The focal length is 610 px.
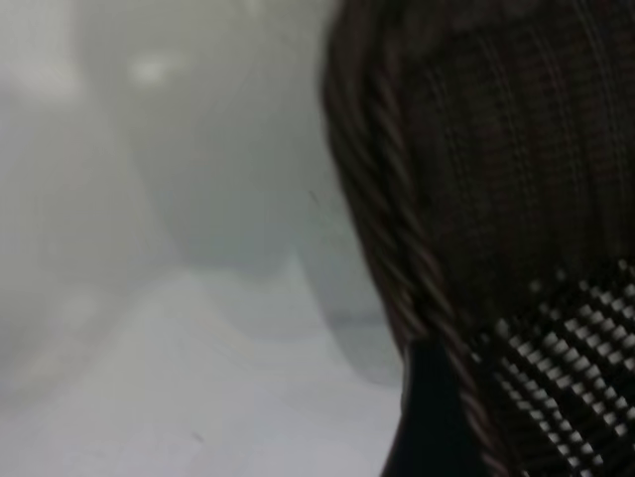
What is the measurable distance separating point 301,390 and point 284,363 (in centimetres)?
1.7

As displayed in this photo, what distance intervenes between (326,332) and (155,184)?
9.8cm

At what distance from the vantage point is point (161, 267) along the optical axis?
0.23 meters

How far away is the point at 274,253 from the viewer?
24.8 centimetres

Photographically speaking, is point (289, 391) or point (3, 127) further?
point (289, 391)

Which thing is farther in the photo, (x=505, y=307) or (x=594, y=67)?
(x=505, y=307)

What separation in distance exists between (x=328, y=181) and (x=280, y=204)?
2.2cm

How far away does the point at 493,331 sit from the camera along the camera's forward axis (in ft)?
0.89

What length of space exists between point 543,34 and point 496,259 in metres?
0.09

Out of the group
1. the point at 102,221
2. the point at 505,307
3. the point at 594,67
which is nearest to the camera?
the point at 102,221

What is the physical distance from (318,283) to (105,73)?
0.379ft

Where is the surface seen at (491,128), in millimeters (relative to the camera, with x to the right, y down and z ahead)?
(67, -47, 245)

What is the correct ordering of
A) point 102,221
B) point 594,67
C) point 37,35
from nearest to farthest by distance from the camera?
point 37,35, point 102,221, point 594,67

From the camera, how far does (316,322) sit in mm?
264

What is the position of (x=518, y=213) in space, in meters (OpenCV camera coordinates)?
(0.082, -0.014, 0.258)

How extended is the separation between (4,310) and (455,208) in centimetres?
17.8

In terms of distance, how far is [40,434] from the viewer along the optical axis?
0.790 feet

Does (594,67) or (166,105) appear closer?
(166,105)

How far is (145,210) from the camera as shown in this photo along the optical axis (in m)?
0.23

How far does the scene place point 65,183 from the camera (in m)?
0.22

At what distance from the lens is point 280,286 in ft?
0.83

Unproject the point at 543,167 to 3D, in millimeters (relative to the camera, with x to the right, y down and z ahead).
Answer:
(91, -33, 255)

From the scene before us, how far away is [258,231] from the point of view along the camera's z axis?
0.24 metres
